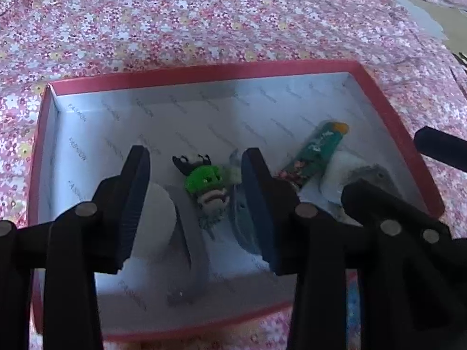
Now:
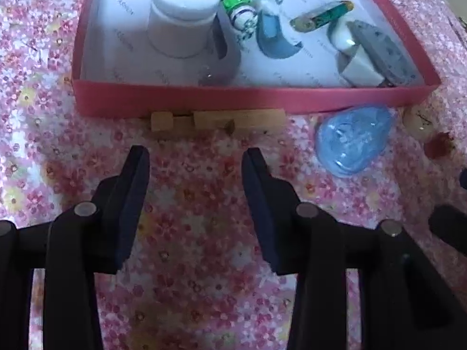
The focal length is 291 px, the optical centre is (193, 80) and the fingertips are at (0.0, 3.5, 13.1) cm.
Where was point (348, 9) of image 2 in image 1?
[342, 134]
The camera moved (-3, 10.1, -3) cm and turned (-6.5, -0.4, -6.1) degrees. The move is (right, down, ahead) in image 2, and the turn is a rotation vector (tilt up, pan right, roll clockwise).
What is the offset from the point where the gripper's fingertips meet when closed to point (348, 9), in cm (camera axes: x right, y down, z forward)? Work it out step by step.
Match in image 1: (342, 134)
Lens distortion: too large to triangulate
Depth by eye ≈ 24.1 cm
Right of the camera ≈ 14.7 cm
Down from the camera ≈ -6.8 cm
Offset = (right, down, depth) − fingertips = (14.7, -6.8, 24.1) − (0.0, 3.5, 13.1) = (14.7, -10.3, 11.0) cm
If I closed now, would that point be between the fingertips? no
